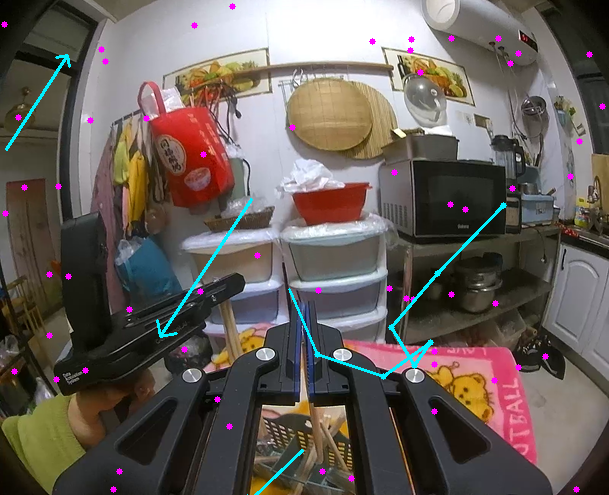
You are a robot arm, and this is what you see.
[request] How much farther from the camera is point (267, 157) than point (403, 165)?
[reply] roughly 258 millimeters
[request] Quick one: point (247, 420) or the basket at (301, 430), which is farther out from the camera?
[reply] the basket at (301, 430)
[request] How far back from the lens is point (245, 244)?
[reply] roughly 724 millimeters
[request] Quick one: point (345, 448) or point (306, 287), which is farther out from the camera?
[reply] point (306, 287)
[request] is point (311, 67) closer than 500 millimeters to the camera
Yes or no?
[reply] no
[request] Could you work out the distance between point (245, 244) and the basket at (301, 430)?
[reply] roughly 571 millimeters
